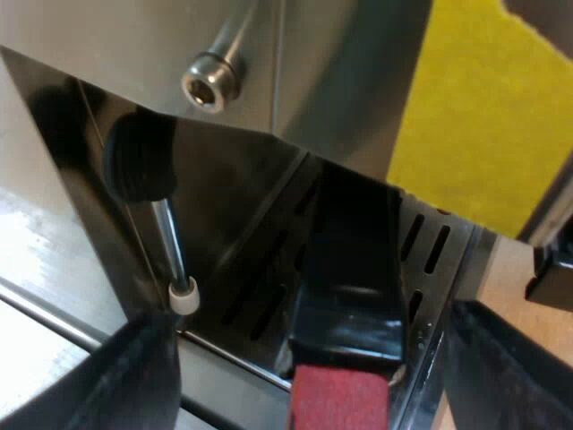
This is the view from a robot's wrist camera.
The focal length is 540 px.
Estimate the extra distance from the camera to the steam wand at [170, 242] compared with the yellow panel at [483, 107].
Around 115 millimeters, I think.
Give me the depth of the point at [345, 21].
I'd estimate 84 millimeters.
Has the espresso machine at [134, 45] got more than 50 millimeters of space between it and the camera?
Yep
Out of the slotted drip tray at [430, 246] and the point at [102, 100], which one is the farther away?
The slotted drip tray at [430, 246] is farther.
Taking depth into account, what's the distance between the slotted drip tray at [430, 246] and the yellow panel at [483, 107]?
About 226 millimeters.
